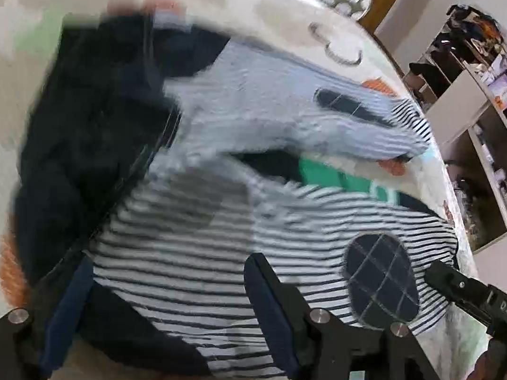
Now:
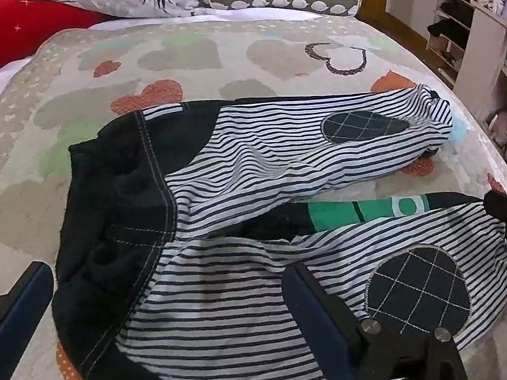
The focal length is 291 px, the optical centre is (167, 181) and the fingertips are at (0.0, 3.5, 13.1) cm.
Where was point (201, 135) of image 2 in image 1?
[204, 57]
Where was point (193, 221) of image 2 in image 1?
[190, 137]
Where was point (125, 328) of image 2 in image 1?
[96, 241]
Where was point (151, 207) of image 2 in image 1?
[151, 107]
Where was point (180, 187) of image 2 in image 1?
[179, 98]
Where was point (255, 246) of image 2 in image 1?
[252, 177]
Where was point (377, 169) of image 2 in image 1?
[364, 150]
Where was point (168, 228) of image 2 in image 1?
[166, 133]
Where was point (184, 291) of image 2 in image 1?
[171, 208]
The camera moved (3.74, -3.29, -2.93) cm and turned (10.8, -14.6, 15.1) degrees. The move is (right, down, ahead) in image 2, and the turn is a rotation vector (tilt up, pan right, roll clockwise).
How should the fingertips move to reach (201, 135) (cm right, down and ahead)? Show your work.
Same point in image 1: (204, 57)
Lens distortion: small
Corrected for the turn = (204, 57) rotated by (-10.8, 14.6, -15.1) degrees = (251, 98)
Parallax in x = 251 − 201 = 50 px
Pixels from centre = 251 − 167 = 84 px
Depth = (focal length × move right − pixels from centre × move ahead) ÷ parallax = (291 × 3.74 − 84 × (-2.93)) ÷ 50 = (1088.34 − (-246.12)) ÷ 50 = 1334.46 ÷ 50 = 26.7 cm
Right of the camera ≈ 3.1 cm
Down from the camera ≈ -4.4 cm
From the fingertips = (right, down, depth) − fingertips = (3.1, -4.4, 26.7) − (0.0, 3.5, 13.1) = (3.1, -7.9, 13.6) cm
Between the fingers? no
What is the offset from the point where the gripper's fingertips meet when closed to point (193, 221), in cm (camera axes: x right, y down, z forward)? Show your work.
Same point in image 1: (190, 137)
Lens distortion: small
Corrected for the turn = (190, 137) rotated by (-10.8, 14.6, -15.1) degrees = (261, 176)
Parallax in x = 261 − 193 = 68 px
Pixels from centre = 261 − 167 = 94 px
Depth = (focal length × move right − pixels from centre × move ahead) ÷ parallax = (291 × 3.74 − 94 × (-2.93)) ÷ 68 = (1088.34 − (-275.42)) ÷ 68 = 1363.76 ÷ 68 = 20.1 cm
Right of the camera = (x − centre x) × depth ÷ focal length = (193 − 167) × 20.1 ÷ 291 = 1.8 cm
Down from the camera = (y − centre y) × depth ÷ focal length = (221 − 181) × 20.1 ÷ 291 = 2.8 cm
From the fingertips = (right, down, depth) − fingertips = (1.8, 2.8, 20.1) − (0.0, 3.5, 13.1) = (1.8, -0.7, 7.0) cm
Between the fingers? no
